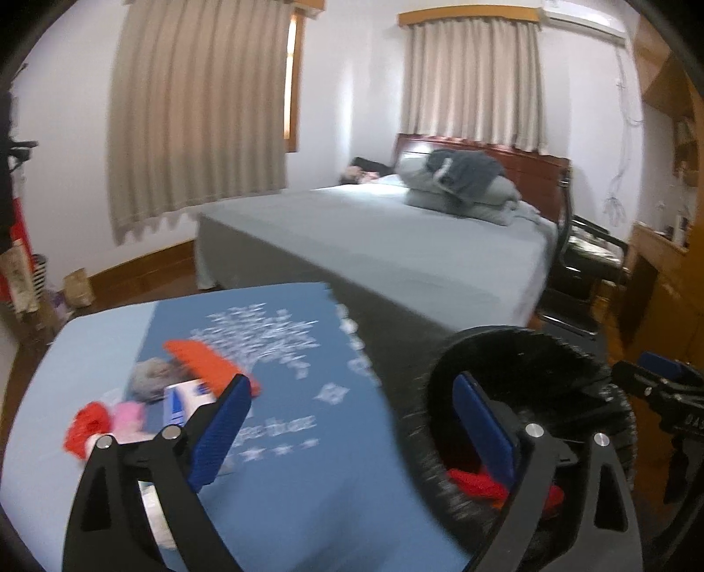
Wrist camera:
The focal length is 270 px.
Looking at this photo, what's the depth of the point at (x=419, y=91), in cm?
approx. 205.4 centimeters
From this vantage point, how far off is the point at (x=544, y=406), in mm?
approx. 335 millimeters
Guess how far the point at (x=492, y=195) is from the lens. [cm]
approx. 125.6 centimeters
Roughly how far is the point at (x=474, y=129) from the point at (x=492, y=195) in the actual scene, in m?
approx. 1.222 meters
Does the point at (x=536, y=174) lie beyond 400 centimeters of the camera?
no
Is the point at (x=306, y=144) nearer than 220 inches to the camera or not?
yes
